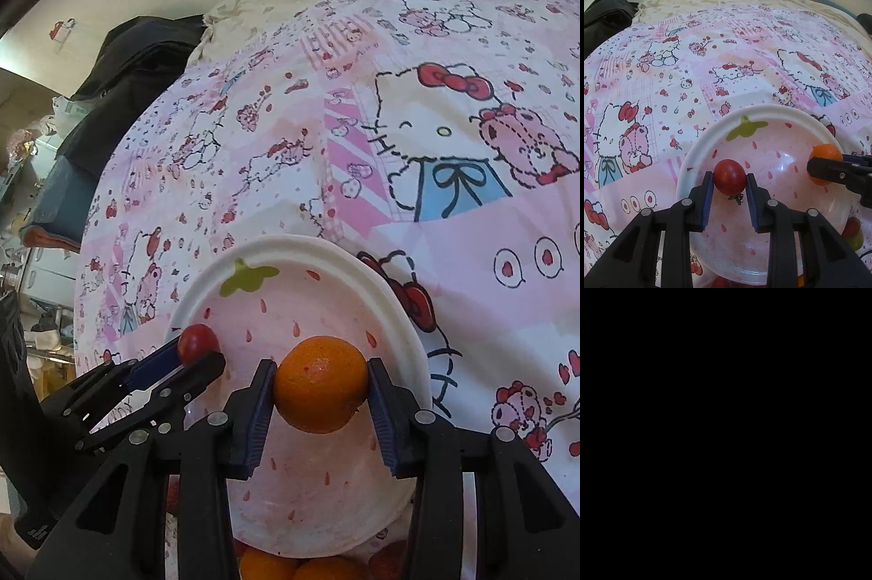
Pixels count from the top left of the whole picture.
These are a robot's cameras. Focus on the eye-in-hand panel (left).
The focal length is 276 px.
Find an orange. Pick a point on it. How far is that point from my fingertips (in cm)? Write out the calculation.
Where the fingertips would meet: pixel (322, 372), depth ~ 12.9 cm
Orange: pixel (319, 383), depth ~ 9.8 cm
Forward = object depth - fingertip depth = 9.8 - 12.9 = -3.1 cm
Right of the fingertips ~ -0.1 cm
Down from the fingertips ~ -0.5 cm
Straight-line distance = sqrt(forward**2 + right**2 + down**2) = sqrt((-3.1)**2 + (-0.1)**2 + (-0.5)**2) = 3.1 cm
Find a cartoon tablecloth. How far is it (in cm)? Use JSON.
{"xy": [531, 312], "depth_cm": 8.8}
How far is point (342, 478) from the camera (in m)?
0.127
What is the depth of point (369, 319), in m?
0.132
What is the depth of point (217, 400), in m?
0.184
